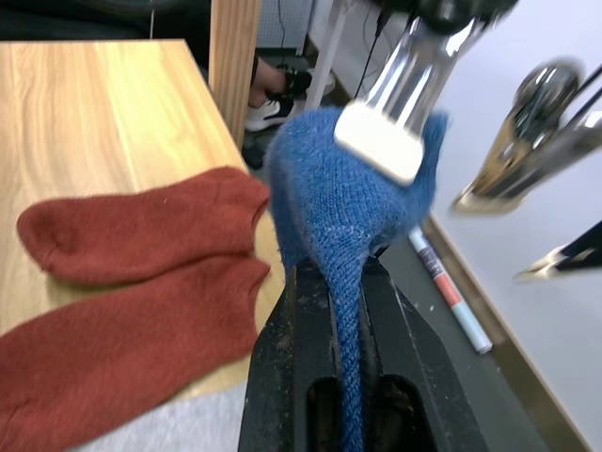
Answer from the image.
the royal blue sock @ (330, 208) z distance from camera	9 cm
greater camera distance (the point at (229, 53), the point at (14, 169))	the point at (229, 53)
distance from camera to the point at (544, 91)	13 cm
